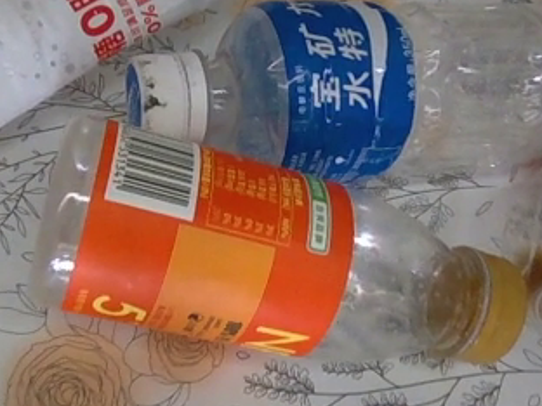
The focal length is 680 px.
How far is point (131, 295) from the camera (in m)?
0.184
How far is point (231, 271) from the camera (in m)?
0.184
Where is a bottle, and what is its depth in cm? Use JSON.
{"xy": [251, 254], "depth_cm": 18.6}
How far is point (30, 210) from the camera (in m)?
0.233
